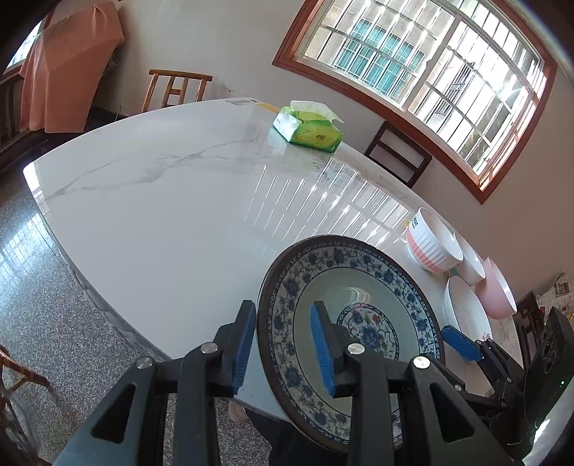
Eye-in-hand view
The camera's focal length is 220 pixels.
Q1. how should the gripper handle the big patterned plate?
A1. Grip it gently by the rim and keep it level, since it may be breakable.

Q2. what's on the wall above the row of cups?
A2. a wood-framed mirror

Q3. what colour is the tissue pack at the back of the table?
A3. bright green and white

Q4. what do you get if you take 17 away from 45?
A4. 45 minus 17 is 28.

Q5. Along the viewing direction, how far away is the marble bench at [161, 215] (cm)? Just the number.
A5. 18.0

